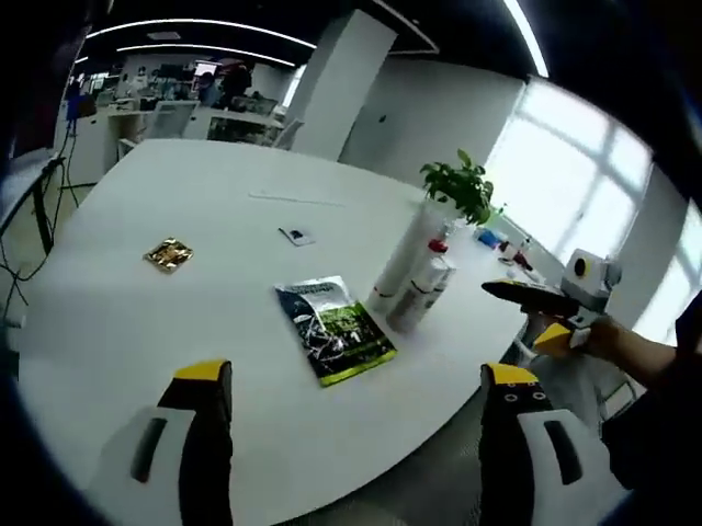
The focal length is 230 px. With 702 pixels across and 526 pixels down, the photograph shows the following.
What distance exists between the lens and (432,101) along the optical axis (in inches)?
95.77

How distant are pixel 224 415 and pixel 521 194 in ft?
8.625

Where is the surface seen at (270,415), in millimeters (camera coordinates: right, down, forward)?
(-81, 146, 173)

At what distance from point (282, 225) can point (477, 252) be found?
0.827 m

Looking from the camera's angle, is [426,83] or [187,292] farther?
[426,83]

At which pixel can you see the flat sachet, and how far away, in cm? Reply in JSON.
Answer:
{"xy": [333, 329], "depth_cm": 28.8}

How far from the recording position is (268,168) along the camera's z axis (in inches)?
28.05

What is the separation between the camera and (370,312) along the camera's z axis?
13.77 inches

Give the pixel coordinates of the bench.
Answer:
(132, 318)

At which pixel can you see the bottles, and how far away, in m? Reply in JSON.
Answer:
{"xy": [414, 283], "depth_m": 0.301}

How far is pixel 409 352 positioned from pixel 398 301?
7.6 cm

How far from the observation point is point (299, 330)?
26.7 cm

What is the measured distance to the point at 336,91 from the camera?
7.707 feet

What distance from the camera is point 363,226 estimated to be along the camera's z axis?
60.9 centimetres

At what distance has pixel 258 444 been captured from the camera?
0.144 metres

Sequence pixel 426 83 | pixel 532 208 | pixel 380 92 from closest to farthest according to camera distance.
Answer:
pixel 532 208 → pixel 426 83 → pixel 380 92

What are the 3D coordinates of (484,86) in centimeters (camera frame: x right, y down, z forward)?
(157.5, -215.3, 187.8)

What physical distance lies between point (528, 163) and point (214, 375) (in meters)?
2.714

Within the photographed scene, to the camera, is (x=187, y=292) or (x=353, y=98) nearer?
(x=187, y=292)

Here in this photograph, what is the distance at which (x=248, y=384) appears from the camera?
0.189m
